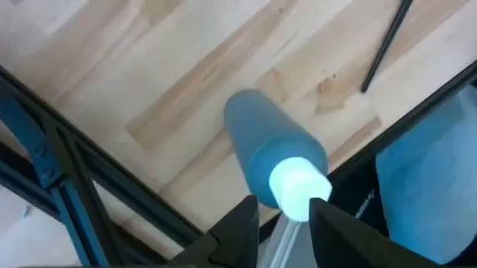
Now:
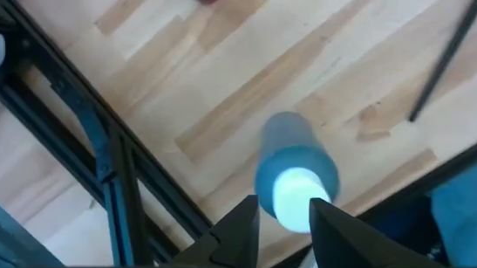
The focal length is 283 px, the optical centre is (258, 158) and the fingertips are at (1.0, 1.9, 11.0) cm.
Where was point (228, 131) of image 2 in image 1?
[185, 113]
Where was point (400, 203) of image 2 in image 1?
[352, 168]
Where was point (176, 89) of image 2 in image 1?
[120, 70]
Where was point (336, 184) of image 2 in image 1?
[325, 168]
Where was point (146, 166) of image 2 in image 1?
[94, 160]
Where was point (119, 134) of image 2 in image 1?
[56, 128]
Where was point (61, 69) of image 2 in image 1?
out of view
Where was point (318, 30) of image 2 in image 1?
[276, 2]
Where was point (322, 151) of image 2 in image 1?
[311, 137]
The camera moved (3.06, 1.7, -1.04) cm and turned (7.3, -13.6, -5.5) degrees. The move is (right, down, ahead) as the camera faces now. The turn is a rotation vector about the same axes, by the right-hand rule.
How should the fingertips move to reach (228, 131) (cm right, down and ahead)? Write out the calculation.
Match in image 1: (185, 113)
Lens distortion: small
Corrected for the turn = (185, 113) rotated by (-7.3, 13.6, 5.5) degrees = (257, 147)
Shift in x = 257 - 228 = 29 px
Pixels from centre = 257 - 258 = -1 px
Depth = (focal length × move right - pixels from centre × move ahead) / shift = (283 × 3.06 - (-1) × (-1.04)) / 29 = (865.98 - 1.04) / 29 = 864.94 / 29 = 29.8 cm
Right of the camera = (x - centre x) × depth / focal length = (228 - 258) × 29.8 / 283 = -3.2 cm
Down from the camera = (y - centre y) × depth / focal length = (131 - 158) × 29.8 / 283 = -2.8 cm
From the fingertips = (right, down, depth) - fingertips = (-3.2, -2.8, 29.8) - (1.0, 1.9, 11.0) = (-4.2, -4.7, 18.8) cm
Would the fingertips close on that exact spot? no
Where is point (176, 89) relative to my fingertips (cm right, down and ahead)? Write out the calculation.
Match in image 1: (120, 70)
Lens distortion: small
Corrected for the turn = (120, 70) rotated by (-7.3, 13.6, 5.5) degrees = (205, 105)
Shift in x = 205 - 176 = 29 px
Pixels from centre = 205 - 258 = -53 px
Depth = (focal length × move right - pixels from centre × move ahead) / shift = (283 × 3.06 - (-53) × (-1.04)) / 29 = (865.98 - 55.12) / 29 = 810.86 / 29 = 28.0 cm
Right of the camera = (x - centre x) × depth / focal length = (176 - 258) × 28.0 / 283 = -8.1 cm
Down from the camera = (y - centre y) × depth / focal length = (89 - 158) × 28.0 / 283 = -6.8 cm
From the fingertips = (right, down, depth) - fingertips = (-8.1, -6.8, 28.0) - (1.0, 1.9, 11.0) = (-9.1, -8.7, 17.0) cm
Would the fingertips close on that exact spot? no
